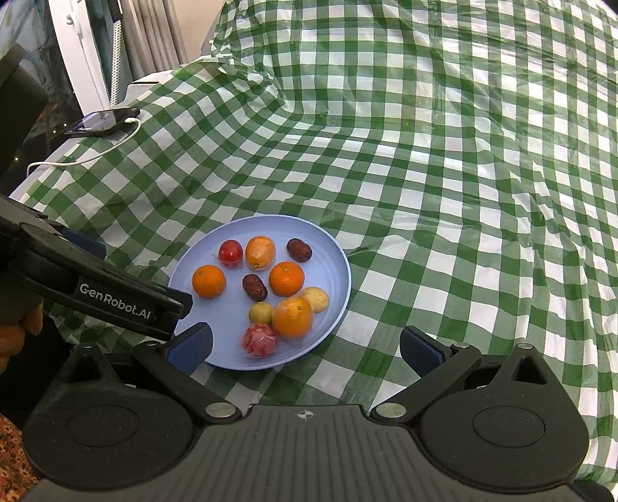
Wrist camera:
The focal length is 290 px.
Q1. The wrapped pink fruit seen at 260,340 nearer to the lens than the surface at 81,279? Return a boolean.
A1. False

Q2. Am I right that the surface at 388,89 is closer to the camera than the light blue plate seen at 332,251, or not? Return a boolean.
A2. False

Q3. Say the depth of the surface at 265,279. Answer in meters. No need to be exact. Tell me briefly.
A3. Depth: 0.32 m.

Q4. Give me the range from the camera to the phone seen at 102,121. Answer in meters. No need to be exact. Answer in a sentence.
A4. I'd say 0.34 m.

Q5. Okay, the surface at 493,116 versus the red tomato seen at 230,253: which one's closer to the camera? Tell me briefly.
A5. Closer: the red tomato seen at 230,253

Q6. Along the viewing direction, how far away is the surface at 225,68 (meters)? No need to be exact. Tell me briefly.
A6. Maybe 0.46 m.

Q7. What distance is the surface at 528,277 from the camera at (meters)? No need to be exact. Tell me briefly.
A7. Roughly 0.28 m.

